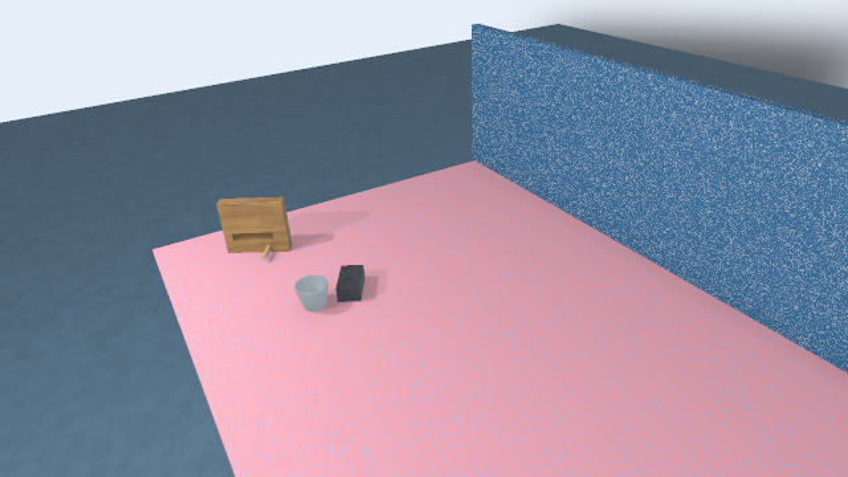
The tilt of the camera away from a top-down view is 60°.
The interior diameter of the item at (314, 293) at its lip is 5.6 centimeters.
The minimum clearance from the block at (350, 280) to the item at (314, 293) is 1.4 centimeters.
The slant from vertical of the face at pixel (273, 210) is 1°.
